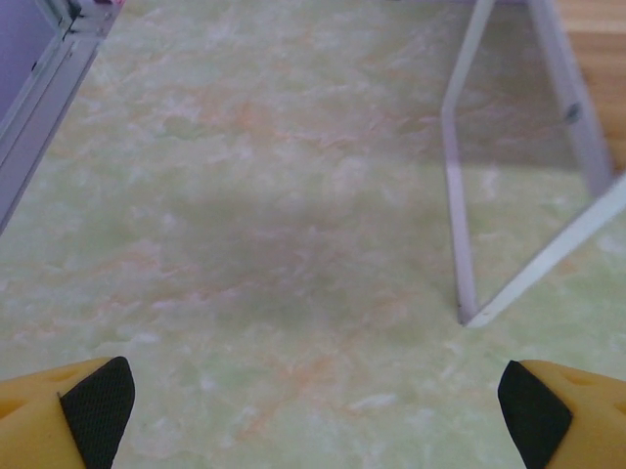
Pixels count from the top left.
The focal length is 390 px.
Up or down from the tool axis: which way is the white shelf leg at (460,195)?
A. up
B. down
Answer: B
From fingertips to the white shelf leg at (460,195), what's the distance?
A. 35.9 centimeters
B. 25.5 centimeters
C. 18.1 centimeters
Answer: B
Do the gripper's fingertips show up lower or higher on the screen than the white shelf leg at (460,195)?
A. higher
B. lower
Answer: B
